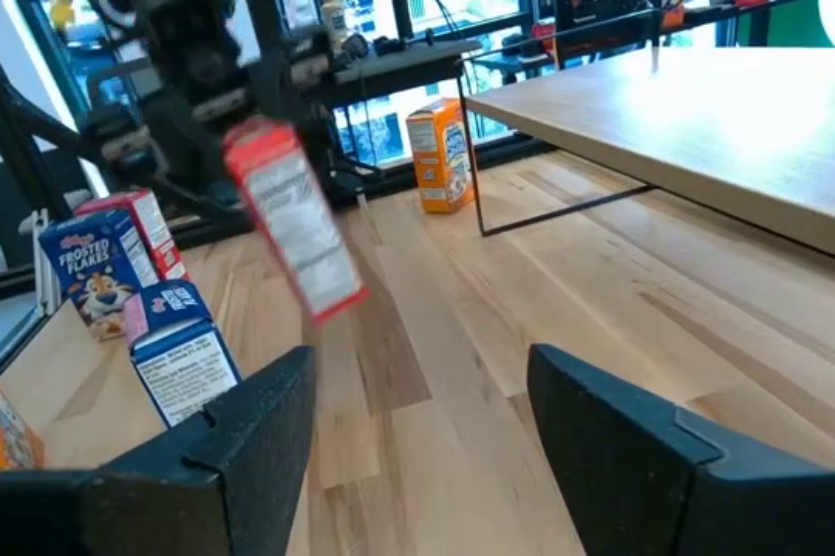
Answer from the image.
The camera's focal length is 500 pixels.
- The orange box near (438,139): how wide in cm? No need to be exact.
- 7 cm
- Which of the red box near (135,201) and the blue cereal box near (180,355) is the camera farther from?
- the red box
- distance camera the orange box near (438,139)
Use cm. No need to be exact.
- 58 cm
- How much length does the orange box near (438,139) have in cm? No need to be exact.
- 13 cm
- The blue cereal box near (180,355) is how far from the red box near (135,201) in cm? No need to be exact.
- 36 cm
